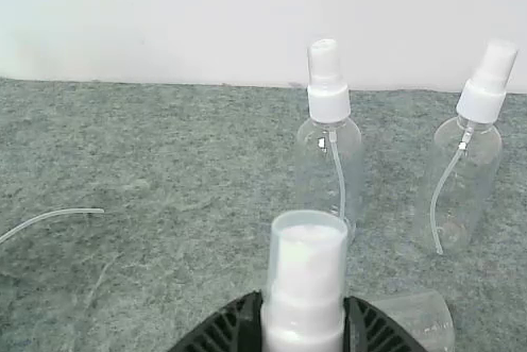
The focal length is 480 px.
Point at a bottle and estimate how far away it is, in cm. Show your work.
Location: (463, 160)
Edge pixels: (434, 138), (499, 155)
Apparent span = √((499 - 434)² + (155 - 138)²) = 67 px
Physical span ≈ 3.4 cm
Depth = focal length × physical span / apparent span = 480 × 3.4 / 67 = 24.4 cm
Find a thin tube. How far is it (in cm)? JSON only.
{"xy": [15, 231], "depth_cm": 31.8}
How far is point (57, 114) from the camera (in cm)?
40.0
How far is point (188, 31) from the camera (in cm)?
40.4
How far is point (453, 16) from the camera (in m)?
0.380
